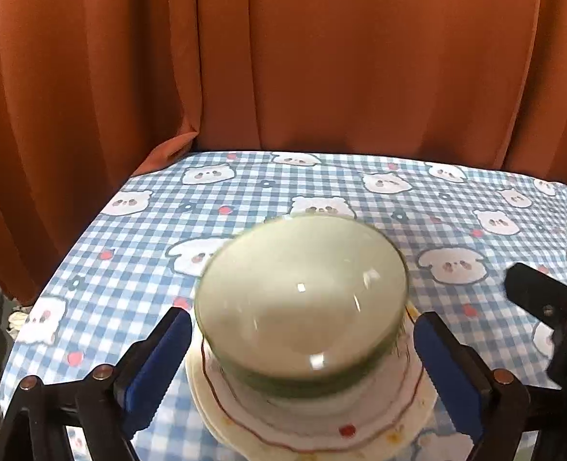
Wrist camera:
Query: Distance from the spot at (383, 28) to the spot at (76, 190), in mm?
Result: 760
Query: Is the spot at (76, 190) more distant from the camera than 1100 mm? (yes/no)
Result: No
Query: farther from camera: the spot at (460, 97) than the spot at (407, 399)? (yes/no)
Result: Yes
